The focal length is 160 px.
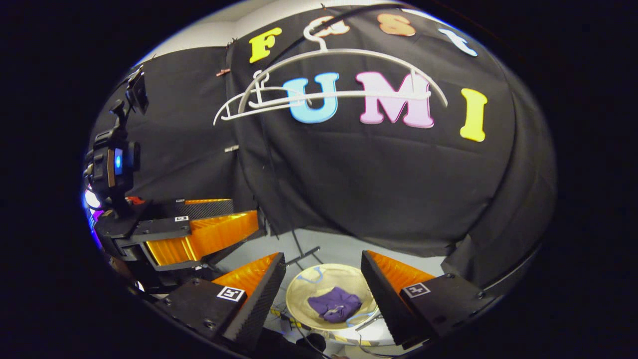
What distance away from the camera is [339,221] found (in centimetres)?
86.8

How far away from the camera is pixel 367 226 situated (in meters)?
0.807

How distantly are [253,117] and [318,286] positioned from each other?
3.464 feet

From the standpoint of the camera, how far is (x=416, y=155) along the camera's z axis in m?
0.560

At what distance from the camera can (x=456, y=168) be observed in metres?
0.494

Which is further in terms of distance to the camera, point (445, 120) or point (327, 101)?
point (327, 101)

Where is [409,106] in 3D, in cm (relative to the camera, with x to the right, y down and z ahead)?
(34.4, -33.6, 48.2)

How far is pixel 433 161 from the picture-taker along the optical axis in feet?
1.758

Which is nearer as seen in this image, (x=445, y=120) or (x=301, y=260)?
(x=445, y=120)

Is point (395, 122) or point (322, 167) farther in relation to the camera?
point (322, 167)

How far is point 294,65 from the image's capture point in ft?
1.839

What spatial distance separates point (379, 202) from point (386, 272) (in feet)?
2.208

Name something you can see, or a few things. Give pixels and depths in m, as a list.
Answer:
- hamper (304, 294): 0.473 m
- thin black pole (307, 254): 0.794 m

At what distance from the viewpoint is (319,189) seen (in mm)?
824

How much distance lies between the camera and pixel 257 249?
898 mm

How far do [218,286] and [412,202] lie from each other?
76.4 cm

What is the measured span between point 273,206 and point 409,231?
825mm

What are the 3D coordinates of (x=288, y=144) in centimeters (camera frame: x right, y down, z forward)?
(-16.1, -22.0, 77.0)
